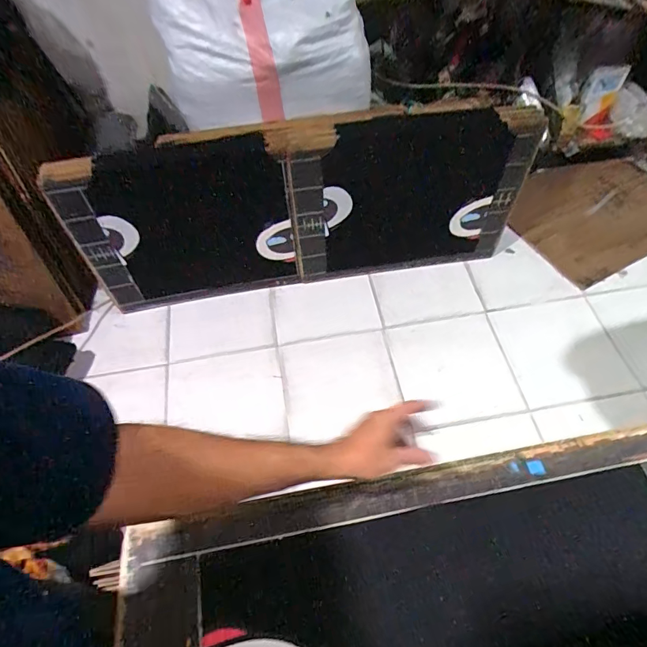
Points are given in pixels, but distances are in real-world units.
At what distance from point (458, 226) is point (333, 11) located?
0.830m

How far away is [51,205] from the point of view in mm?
1340

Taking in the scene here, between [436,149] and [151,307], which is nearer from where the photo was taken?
[436,149]

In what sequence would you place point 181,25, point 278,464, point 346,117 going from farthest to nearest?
point 346,117, point 181,25, point 278,464

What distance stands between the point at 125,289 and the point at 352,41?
1147 mm

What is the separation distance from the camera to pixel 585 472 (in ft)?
1.896

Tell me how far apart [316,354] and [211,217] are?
0.619 m

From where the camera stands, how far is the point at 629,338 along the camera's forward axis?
153.8 cm

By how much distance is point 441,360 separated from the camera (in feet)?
5.071

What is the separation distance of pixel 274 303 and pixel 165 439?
1.290 meters

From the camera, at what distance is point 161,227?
1.527 metres

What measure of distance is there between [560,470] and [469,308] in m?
1.261

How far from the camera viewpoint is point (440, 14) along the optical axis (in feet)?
4.501

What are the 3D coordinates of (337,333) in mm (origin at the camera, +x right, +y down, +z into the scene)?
(54, 36, 1612)

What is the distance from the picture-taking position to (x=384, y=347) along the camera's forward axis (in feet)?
5.169

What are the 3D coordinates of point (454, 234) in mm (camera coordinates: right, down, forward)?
(505, -340, 1636)

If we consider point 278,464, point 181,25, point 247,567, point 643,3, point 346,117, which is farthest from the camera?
point 643,3

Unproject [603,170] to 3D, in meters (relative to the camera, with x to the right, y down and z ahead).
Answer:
(1.312, -0.717, 1.992)

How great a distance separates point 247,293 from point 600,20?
1605 millimetres

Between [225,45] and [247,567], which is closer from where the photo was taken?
[247,567]

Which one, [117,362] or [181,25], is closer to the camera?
[181,25]

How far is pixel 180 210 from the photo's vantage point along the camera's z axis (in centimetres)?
147.4

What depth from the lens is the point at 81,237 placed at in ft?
4.645
